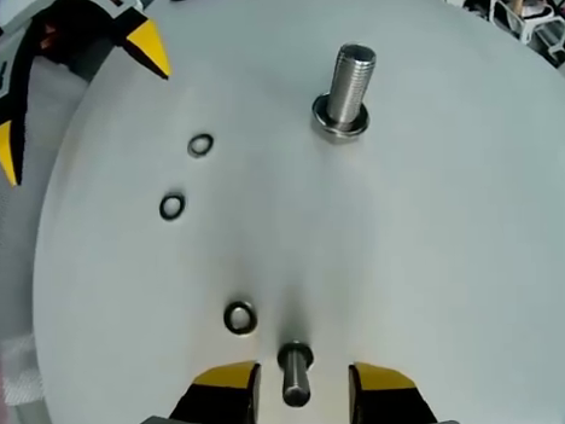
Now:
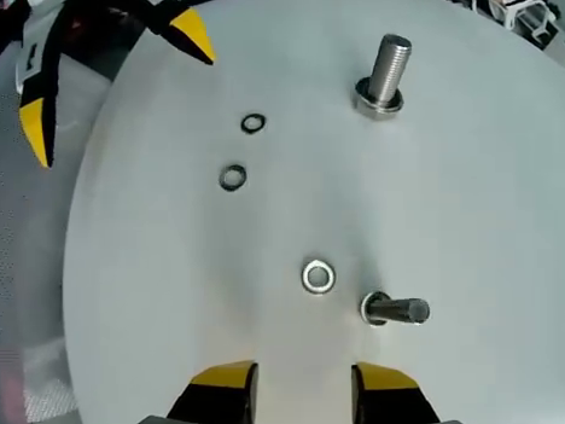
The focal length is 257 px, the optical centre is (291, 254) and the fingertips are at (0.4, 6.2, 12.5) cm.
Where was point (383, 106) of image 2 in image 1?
[343, 130]
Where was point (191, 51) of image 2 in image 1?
[148, 65]
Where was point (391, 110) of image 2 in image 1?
[353, 133]
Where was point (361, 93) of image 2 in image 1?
[319, 114]
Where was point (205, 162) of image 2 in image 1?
[152, 186]
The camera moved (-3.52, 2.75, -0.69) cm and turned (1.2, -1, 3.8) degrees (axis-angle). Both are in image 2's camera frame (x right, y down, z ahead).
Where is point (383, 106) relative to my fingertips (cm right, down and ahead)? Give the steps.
In image 1: (343, 130)
Lens distortion: too large to triangulate
Estimated depth ≈ 15.0 cm
Right of the camera ≈ 6.4 cm
Down from the camera ≈ -10.3 cm
From the fingertips = (right, down, depth) - fingertips = (6.4, -10.3, 15.0) - (0.4, 6.2, 12.5) = (6.0, -16.5, 2.5) cm
Between the fingers? no
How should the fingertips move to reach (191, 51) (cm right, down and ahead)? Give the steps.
In image 1: (148, 65)
Lens distortion: too large to triangulate
Estimated depth ≈ 13.3 cm
Right of the camera ≈ -7.3 cm
Down from the camera ≈ -14.8 cm
From the fingertips = (right, down, depth) - fingertips = (-7.3, -14.8, 13.3) - (0.4, 6.2, 12.5) = (-7.7, -21.0, 0.8) cm
Between the fingers? no
